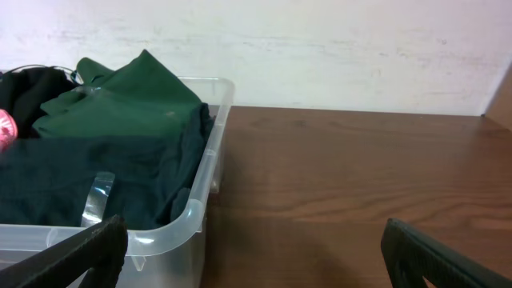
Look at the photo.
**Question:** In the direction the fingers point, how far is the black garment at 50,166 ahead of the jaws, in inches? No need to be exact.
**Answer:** Around 4 inches to go.

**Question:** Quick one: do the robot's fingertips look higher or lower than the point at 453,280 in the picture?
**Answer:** In the picture, the robot's fingertips appear higher than the point at 453,280.

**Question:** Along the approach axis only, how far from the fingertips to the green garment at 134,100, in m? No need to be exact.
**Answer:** 0.21 meters along the approach axis.

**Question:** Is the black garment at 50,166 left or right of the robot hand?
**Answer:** Hmm, left.

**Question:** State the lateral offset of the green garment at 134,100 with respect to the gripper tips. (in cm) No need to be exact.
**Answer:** About 14 centimeters to the left, I think.

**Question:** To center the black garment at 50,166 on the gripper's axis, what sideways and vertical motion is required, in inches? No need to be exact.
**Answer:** It's 6 inches to the left and 1 inch down in the gripper's frame.

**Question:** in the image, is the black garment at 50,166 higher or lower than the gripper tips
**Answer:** The black garment at 50,166 is higher in the image.

